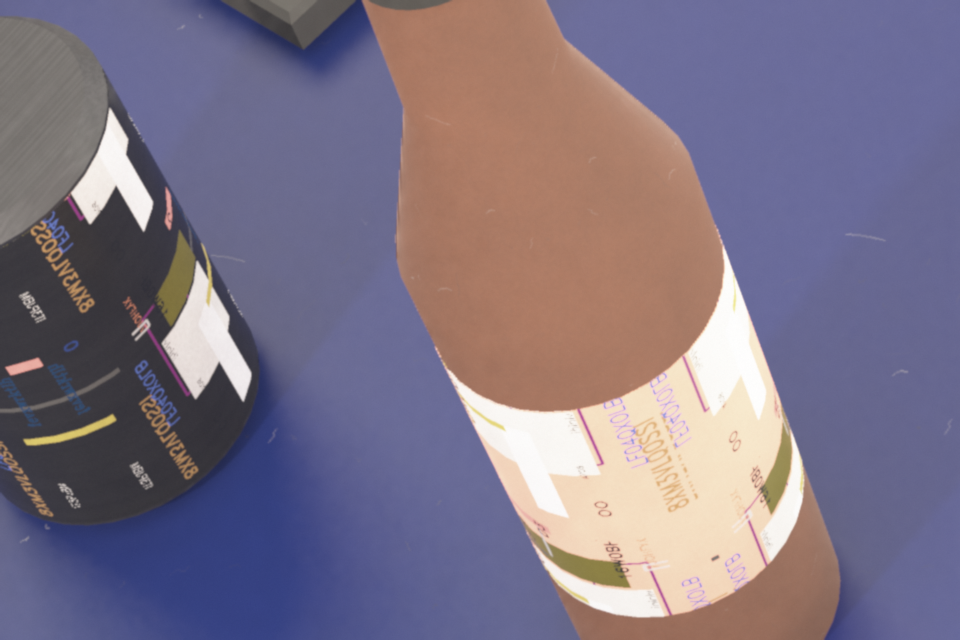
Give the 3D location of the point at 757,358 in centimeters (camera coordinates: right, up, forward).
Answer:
(5.6, -0.8, 65.1)

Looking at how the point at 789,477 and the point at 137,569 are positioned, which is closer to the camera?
the point at 789,477

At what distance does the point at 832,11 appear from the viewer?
0.82 meters

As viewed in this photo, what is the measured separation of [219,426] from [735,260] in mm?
130

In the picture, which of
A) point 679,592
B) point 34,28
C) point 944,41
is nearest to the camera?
point 679,592

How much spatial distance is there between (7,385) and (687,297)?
0.636 feet

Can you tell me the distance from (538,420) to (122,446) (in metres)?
0.17

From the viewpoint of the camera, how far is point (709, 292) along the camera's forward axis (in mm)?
620

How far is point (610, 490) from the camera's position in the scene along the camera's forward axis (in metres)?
0.64

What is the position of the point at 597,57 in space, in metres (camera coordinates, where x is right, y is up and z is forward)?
(0.030, 0.068, 0.833)

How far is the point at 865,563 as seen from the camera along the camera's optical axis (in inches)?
28.24

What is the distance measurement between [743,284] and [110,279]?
154 mm

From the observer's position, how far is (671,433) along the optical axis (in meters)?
0.63

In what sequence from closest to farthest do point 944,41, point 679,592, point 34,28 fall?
point 679,592, point 34,28, point 944,41

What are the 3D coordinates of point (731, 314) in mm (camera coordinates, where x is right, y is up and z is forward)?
(49, 1, 632)

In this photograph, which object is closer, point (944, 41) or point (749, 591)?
point (749, 591)

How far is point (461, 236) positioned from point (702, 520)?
9.5cm

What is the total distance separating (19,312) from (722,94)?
0.20m

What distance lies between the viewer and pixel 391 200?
0.82 metres

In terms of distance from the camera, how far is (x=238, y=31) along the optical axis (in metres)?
0.88

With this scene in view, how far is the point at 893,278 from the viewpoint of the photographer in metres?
0.76

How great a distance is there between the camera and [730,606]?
2.222ft

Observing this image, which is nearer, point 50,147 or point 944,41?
point 50,147
